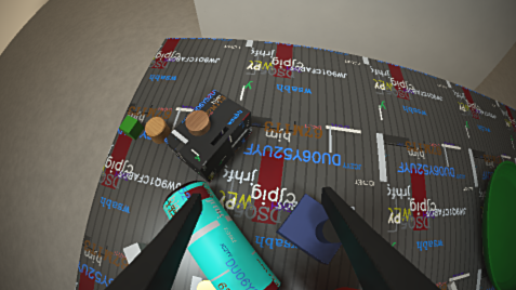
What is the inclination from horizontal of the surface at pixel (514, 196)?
2 deg.
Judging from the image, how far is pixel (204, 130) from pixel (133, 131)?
12 cm.
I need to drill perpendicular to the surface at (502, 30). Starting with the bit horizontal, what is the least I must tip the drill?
0 deg.
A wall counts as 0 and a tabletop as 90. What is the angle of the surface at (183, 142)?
90 deg.
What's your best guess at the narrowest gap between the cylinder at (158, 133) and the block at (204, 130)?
3 cm.
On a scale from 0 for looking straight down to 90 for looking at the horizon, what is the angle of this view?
25 deg.
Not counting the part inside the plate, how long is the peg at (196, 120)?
1 cm.
